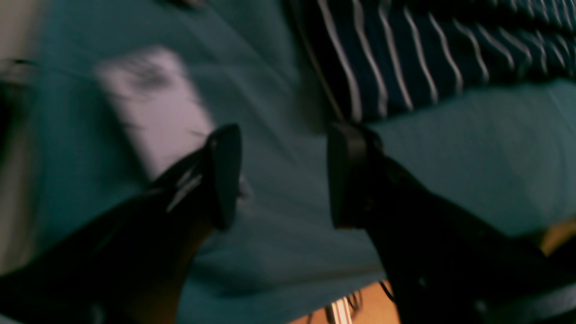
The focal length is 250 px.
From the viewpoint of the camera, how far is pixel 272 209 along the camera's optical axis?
0.184 metres

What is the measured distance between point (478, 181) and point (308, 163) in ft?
0.534

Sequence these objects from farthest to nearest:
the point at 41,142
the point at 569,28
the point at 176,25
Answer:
1. the point at 569,28
2. the point at 176,25
3. the point at 41,142

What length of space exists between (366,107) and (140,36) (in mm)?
186

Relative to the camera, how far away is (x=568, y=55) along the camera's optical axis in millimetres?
262

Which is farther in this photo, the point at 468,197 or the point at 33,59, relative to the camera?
the point at 468,197

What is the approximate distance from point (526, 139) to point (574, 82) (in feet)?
0.351

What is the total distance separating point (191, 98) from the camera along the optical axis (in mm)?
173

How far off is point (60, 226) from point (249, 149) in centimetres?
13.0

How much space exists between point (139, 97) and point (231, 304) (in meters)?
0.156

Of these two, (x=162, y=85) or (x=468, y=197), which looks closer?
(x=162, y=85)

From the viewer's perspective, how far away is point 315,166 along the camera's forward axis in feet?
0.642

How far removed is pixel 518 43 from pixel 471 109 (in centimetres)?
9.3

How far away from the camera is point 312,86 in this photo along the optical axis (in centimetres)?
20.5

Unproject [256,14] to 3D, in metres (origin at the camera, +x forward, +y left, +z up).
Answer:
(0.207, 0.031, 0.128)

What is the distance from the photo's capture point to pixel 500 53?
234 mm

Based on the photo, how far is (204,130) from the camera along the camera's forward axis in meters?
0.170

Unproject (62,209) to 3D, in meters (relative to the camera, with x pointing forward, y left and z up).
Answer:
(0.156, 0.149, -0.029)

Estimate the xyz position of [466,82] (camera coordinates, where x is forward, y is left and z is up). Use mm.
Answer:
(230, -164, 78)

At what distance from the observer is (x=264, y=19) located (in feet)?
0.680

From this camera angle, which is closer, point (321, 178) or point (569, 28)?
point (321, 178)

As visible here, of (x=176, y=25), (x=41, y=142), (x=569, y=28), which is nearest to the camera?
(x=41, y=142)

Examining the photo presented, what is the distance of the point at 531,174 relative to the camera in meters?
0.235
